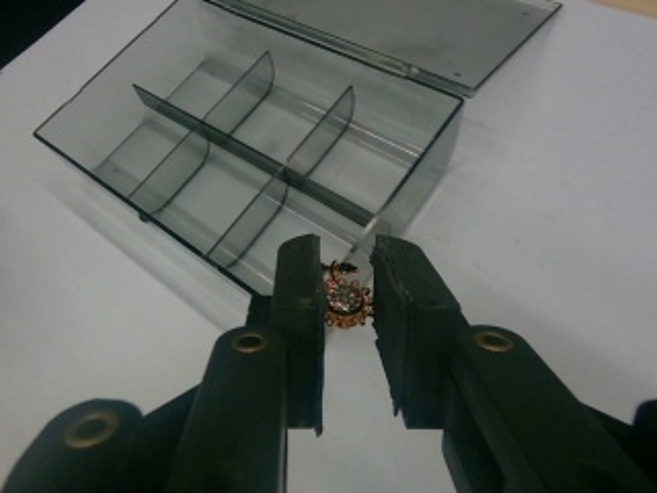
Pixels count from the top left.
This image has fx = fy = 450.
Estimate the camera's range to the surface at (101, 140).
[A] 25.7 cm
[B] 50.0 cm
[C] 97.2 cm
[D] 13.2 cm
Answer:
[A] 25.7 cm
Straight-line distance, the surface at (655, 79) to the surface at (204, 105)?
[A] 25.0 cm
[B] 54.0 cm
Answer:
[A] 25.0 cm
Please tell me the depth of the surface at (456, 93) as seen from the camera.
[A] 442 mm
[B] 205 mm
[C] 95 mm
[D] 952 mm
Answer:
[B] 205 mm
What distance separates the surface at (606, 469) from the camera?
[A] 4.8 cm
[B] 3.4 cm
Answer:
[A] 4.8 cm
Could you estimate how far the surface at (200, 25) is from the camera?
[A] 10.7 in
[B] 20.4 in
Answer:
[A] 10.7 in
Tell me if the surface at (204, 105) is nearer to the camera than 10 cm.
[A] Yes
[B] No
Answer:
[B] No
